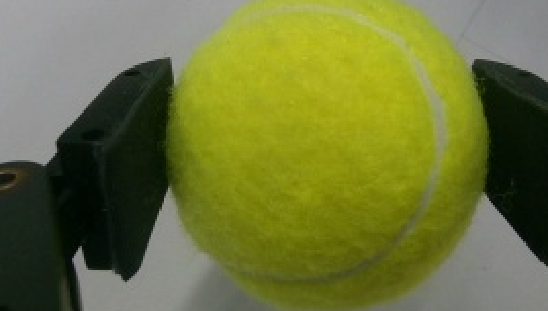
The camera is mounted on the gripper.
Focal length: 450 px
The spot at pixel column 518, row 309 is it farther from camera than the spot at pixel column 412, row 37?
yes

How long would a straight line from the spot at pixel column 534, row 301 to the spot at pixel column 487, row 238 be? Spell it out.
three centimetres

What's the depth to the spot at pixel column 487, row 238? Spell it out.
seventeen centimetres

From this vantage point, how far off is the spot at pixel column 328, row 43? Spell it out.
eight centimetres

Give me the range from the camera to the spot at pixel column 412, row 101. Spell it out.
eight centimetres

